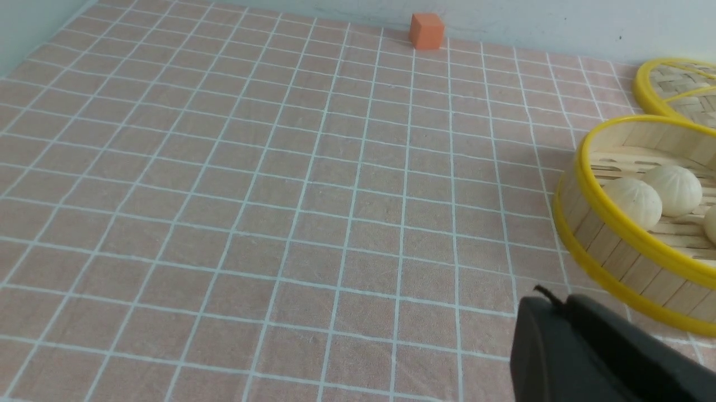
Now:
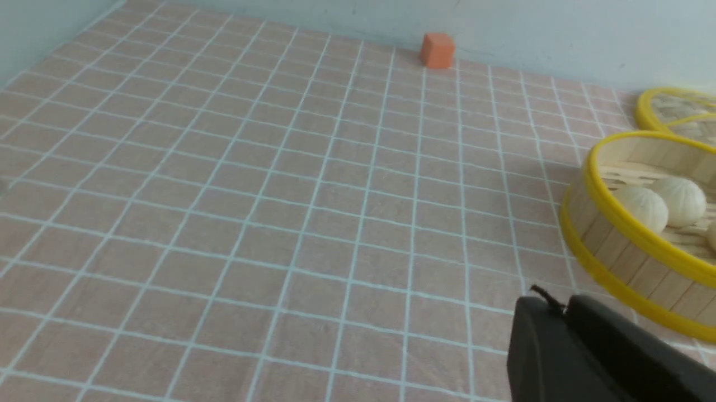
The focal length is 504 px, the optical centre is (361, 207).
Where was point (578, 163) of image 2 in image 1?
[573, 147]
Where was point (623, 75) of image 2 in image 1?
[620, 48]
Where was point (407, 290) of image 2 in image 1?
[396, 296]
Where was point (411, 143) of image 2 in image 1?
[401, 134]
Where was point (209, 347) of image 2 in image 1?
[198, 367]
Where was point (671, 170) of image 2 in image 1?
[667, 153]
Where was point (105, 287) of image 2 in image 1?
[92, 308]
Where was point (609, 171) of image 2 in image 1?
[603, 157]
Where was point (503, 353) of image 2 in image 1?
[493, 357]
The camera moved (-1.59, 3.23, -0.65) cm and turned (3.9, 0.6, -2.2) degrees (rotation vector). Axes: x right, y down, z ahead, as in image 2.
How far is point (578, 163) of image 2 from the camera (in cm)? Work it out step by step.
In image 1: (573, 147)
Lens distortion: small
Corrected for the turn = (573, 147) rotated by (-3.9, -0.6, 2.2) degrees = (567, 190)
Disparity in y = 190 - 163 = 27 px
Pixels from centre = 190 - 207 = -17 px
Depth = (focal length * move down - pixels from centre * move ahead) / disparity = (504 * 3.23 - (-17) * (-0.65)) / 27 = (1627.92 - 11.05) / 27 = 1616.87 / 27 = 59.9 cm
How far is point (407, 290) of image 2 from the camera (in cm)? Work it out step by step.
In image 1: (396, 296)
Lens distortion: small
Corrected for the turn = (396, 296) rotated by (-3.9, -0.6, 2.2) degrees = (387, 333)
Disparity in y = 333 - 290 = 43 px
Pixels from centre = 333 - 207 = 126 px
Depth = (focal length * move down - pixels from centre * move ahead) / disparity = (504 * 3.23 - 126 * (-0.65)) / 43 = (1627.92 - (-81.9)) / 43 = 1709.82 / 43 = 39.8 cm
